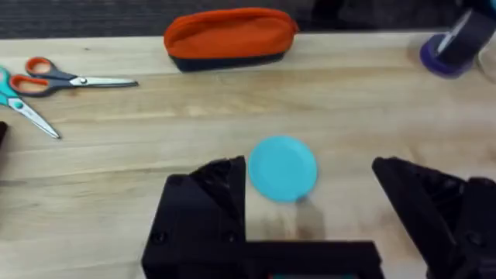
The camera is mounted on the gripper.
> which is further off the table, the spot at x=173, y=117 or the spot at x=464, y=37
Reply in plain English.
It's the spot at x=464, y=37.
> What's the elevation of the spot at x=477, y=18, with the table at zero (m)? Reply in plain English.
It's 0.100 m up.
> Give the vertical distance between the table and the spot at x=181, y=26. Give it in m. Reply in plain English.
It's 0.089 m up.
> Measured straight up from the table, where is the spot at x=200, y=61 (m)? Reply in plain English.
Its height is 0.024 m.
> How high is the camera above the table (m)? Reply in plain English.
The camera is at 0.456 m.
